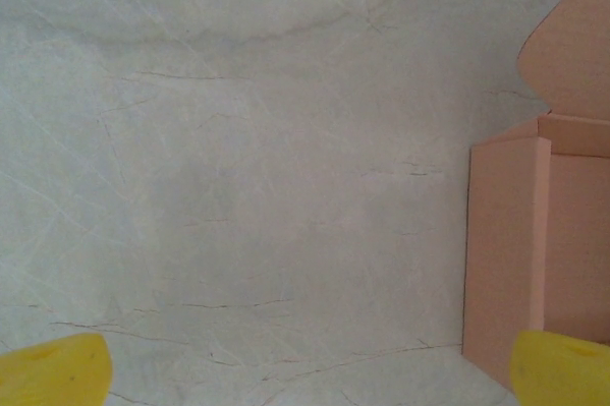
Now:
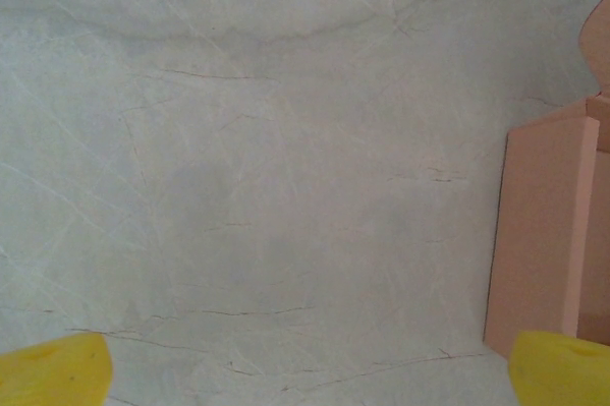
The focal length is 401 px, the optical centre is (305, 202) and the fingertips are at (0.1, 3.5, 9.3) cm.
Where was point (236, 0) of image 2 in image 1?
[209, 2]
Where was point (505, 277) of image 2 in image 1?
[480, 268]
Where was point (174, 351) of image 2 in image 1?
[156, 343]
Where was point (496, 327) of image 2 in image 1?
[473, 318]
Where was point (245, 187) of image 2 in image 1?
[222, 184]
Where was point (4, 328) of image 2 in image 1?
out of view
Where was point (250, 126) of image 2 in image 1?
[225, 125]
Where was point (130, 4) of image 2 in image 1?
[106, 9]
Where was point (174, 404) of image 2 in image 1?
[157, 394]
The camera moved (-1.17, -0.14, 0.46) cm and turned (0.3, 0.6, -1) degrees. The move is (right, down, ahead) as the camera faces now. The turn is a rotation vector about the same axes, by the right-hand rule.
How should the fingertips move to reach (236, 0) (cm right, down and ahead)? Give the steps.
Match in image 1: (209, 2)
Lens distortion: small
Corrected for the turn = (209, 2) rotated by (-0.3, -0.6, 1) degrees = (208, 2)
Disparity in x = 208 - 236 = -28 px
Pixels from centre = 208 - 305 = -97 px
Depth = (focal length * move right - pixels from centre * move ahead) / disparity = (401 * (-1.17) - (-97) * 0.46) / (-28) = (-469.17 - (-44.62)) / (-28) = -424.55 / (-28) = 15.2 cm
Right of the camera = (x - centre x) * depth / focal length = (236 - 305) * 15.2 / 401 = -2.6 cm
Down from the camera = (y - centre y) * depth / focal length = (0 - 202) * 15.2 / 401 = -7.7 cm
From the fingertips = (right, down, depth) - fingertips = (-2.6, -7.7, 15.2) - (0.1, 3.5, 9.3) = (-2.7, -11.2, 5.9) cm
Between the fingers? no
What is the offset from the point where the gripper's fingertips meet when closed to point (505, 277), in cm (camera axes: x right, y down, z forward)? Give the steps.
Match in image 1: (480, 268)
Lens distortion: small
Corrected for the turn = (480, 268) rotated by (-0.3, -0.6, 1) degrees = (474, 273)
Disparity in x = 474 - 505 = -31 px
Pixels from centre = 474 - 305 = 169 px
Depth = (focal length * move right - pixels from centre * move ahead) / disparity = (401 * (-1.17) - 169 * 0.46) / (-31) = (-469.17 - 77.74) / (-31) = -546.91 / (-31) = 17.6 cm
Right of the camera = (x - centre x) * depth / focal length = (505 - 305) * 17.6 / 401 = 8.8 cm
Down from the camera = (y - centre y) * depth / focal length = (277 - 202) * 17.6 / 401 = 3.3 cm
From the fingertips = (right, down, depth) - fingertips = (8.8, 3.3, 17.6) - (0.1, 3.5, 9.3) = (8.7, -0.2, 8.3) cm
Between the fingers? no
